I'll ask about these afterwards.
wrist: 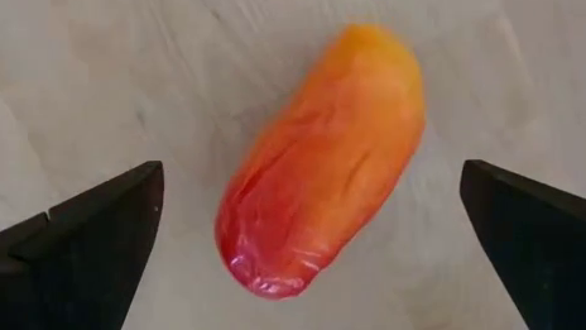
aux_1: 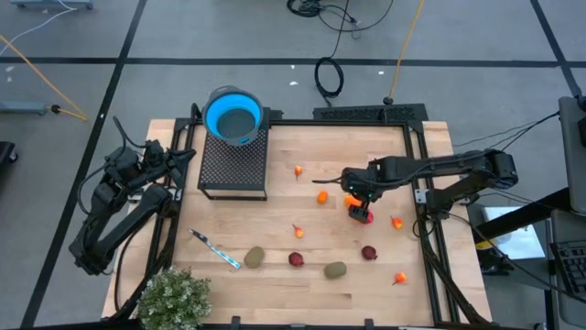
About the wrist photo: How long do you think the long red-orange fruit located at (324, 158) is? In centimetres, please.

11.2 cm end to end.

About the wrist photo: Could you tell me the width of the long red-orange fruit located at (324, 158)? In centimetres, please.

Around 5.1 cm, I'd say.

